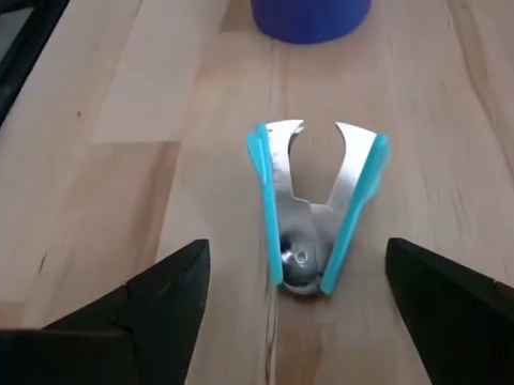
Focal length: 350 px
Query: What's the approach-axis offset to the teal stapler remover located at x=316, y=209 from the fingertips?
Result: approximately 0.3 in
